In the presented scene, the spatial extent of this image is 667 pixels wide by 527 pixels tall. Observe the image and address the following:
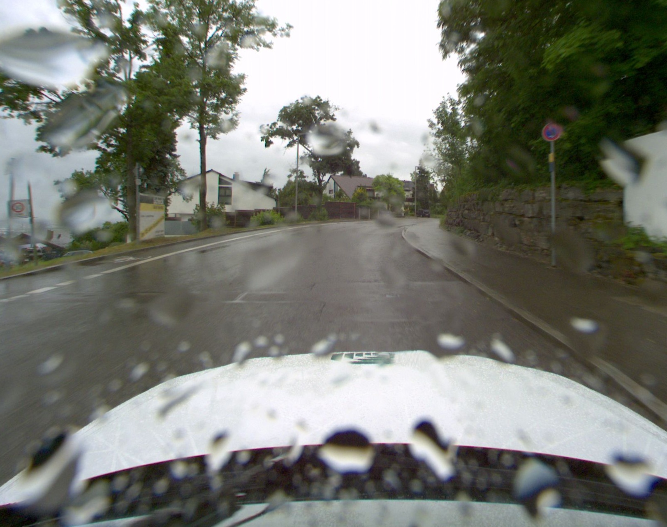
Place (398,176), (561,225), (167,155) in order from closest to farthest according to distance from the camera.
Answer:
1. (561,225)
2. (167,155)
3. (398,176)

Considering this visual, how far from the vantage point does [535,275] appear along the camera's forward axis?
25.2 ft

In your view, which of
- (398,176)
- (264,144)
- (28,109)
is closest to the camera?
(28,109)

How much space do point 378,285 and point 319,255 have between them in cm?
493

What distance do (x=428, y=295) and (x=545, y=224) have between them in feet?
17.5

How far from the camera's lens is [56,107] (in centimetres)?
1562

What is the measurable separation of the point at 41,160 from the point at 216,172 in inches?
1273

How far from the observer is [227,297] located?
6.95 metres

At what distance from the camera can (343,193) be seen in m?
63.4

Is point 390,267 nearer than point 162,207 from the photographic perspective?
Yes

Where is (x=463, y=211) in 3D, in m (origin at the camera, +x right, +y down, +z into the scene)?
(6.59, -2.58, 19.66)

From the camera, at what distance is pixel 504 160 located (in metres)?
15.7

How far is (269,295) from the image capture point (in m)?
7.12

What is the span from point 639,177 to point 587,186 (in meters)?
1.09

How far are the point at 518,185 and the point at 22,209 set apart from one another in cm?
1795

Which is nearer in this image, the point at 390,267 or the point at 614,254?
the point at 614,254

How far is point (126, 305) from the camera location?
6.53m

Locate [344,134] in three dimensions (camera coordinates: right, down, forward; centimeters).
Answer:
(113, -1338, 4041)

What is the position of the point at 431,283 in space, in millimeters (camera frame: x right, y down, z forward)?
(1873, 365, 7632)

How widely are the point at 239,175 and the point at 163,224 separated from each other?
119 feet

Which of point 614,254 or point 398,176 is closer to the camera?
point 614,254

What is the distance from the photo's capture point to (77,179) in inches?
1136

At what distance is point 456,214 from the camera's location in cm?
2258
